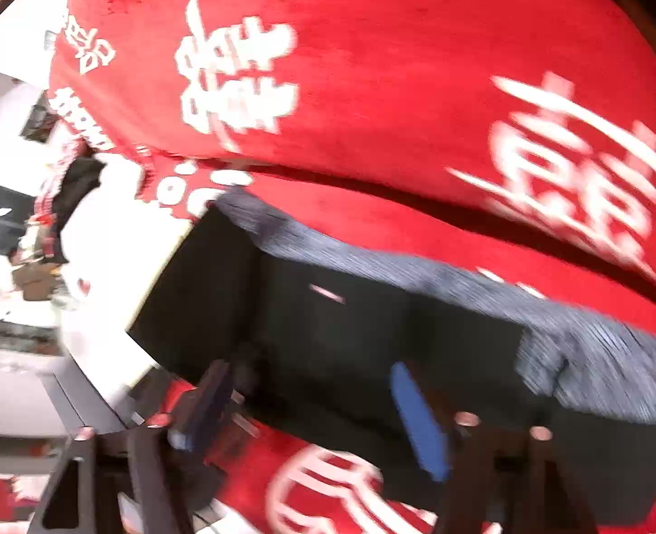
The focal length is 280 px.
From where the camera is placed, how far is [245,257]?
0.926 feet

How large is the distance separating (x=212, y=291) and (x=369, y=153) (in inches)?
7.49

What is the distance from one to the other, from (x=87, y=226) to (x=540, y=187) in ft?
3.45

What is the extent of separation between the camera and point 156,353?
18.7 cm

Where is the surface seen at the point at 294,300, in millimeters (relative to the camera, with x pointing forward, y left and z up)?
(277, 34, -33)

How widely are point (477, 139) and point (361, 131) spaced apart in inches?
3.77

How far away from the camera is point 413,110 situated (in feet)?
0.58

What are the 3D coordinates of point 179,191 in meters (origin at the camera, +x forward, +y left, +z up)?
(0.501, 0.298, 0.161)

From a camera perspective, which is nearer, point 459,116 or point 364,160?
point 459,116

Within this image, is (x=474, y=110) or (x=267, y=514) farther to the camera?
(x=267, y=514)

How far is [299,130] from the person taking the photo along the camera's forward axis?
24.6cm

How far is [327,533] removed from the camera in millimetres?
197

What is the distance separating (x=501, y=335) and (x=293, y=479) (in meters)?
0.26

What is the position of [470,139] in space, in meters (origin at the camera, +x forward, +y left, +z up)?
(0.167, -0.102, 0.093)

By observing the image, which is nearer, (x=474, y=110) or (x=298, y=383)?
(x=474, y=110)

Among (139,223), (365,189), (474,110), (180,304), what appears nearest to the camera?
(474,110)

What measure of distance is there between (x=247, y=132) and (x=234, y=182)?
0.516 ft

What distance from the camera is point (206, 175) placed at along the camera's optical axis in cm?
47.0

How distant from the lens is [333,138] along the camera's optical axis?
0.24 metres

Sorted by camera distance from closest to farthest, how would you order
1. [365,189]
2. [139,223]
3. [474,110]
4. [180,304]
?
1. [474,110]
2. [180,304]
3. [365,189]
4. [139,223]

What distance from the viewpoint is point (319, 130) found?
0.773 ft

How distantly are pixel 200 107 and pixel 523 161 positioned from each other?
33.8 centimetres

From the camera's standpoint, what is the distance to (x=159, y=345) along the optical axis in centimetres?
19.0
